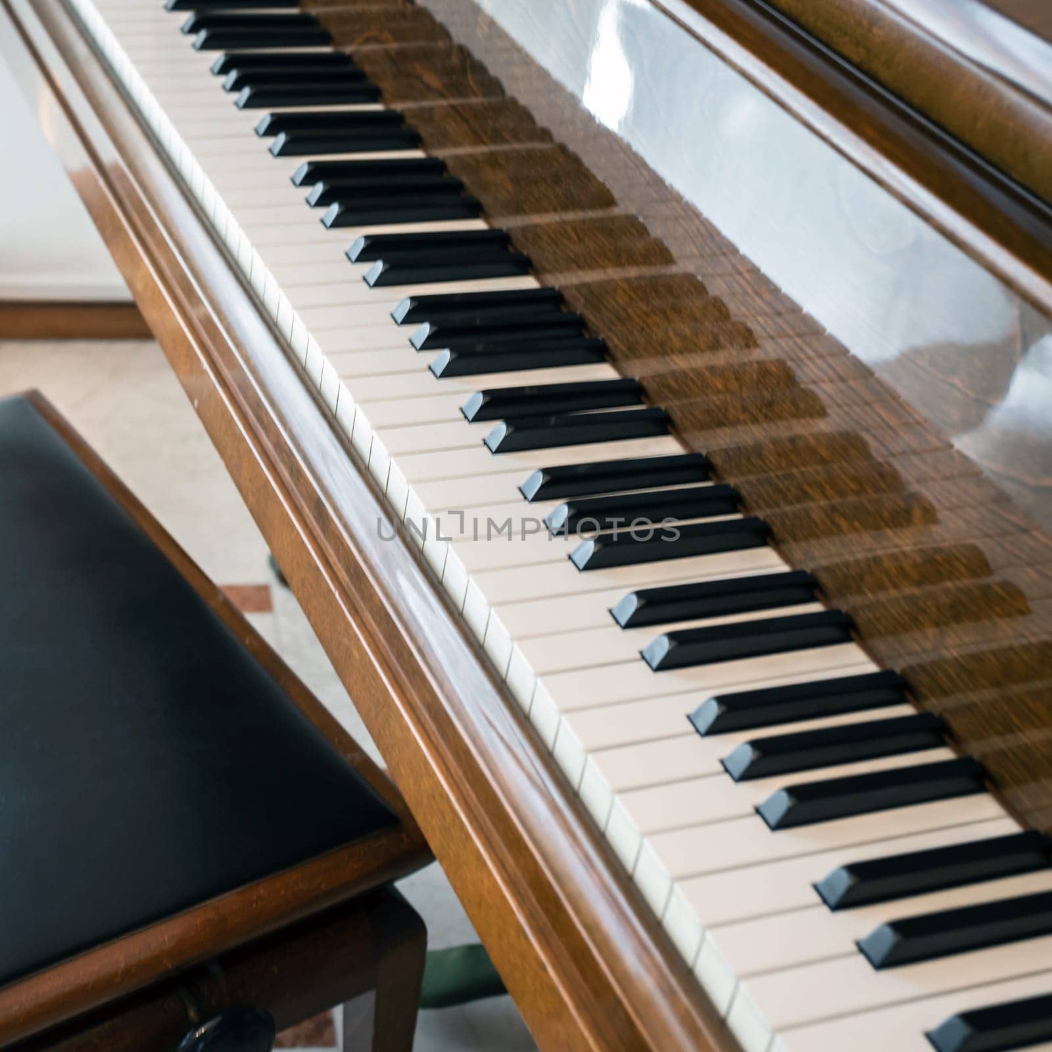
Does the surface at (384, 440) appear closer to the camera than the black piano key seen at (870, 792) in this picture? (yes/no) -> No.
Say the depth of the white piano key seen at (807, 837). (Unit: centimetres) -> Approx. 76.5 cm.
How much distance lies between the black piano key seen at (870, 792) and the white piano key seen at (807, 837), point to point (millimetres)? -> Approx. 35 mm.
